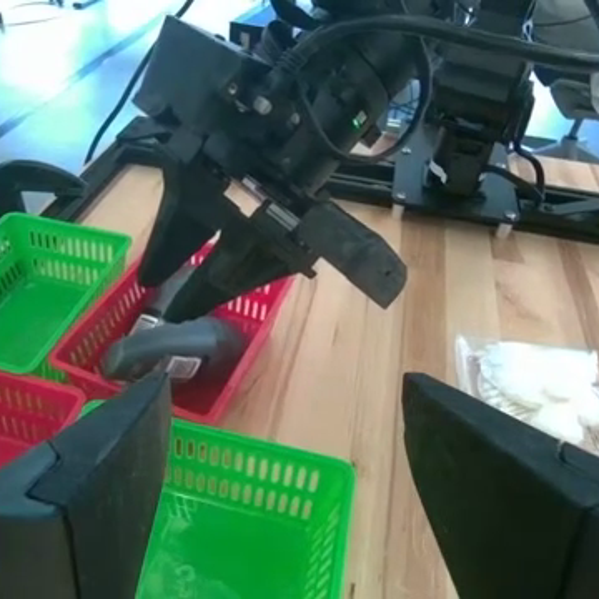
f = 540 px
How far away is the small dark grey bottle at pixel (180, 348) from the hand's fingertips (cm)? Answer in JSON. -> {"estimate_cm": 22.7}
